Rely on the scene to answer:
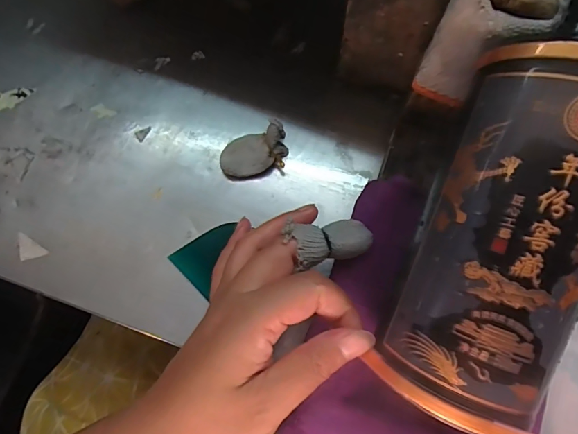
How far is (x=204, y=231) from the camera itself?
29.1cm

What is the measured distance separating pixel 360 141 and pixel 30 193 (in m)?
0.263

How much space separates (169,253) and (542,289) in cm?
23.3

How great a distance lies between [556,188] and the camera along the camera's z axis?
157 millimetres

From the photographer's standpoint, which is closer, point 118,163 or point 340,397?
point 340,397

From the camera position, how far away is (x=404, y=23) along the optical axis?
25.7cm

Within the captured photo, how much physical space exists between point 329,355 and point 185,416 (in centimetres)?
7.4

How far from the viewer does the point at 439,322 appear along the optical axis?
172mm

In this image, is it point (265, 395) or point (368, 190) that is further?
point (368, 190)

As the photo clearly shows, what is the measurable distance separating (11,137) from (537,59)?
0.366 m

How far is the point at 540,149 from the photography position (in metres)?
0.159

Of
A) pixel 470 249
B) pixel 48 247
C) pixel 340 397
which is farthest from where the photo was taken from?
pixel 48 247

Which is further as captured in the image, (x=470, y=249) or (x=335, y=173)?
(x=335, y=173)

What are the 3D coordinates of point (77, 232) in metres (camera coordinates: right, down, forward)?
(-0.159, 0.012, 0.297)

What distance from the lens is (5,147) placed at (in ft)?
1.033

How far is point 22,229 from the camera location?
0.298 metres

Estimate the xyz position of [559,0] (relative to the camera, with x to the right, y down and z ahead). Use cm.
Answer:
(12.1, -9.7, 17.7)

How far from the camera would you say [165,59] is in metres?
0.338

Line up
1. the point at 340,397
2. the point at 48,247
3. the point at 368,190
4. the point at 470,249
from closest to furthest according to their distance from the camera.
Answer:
1. the point at 470,249
2. the point at 340,397
3. the point at 368,190
4. the point at 48,247

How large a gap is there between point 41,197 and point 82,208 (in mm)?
36

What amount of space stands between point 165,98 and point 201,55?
50mm

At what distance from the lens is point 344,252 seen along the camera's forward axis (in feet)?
0.756

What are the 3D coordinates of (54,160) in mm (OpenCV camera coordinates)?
(-188, -45, 316)
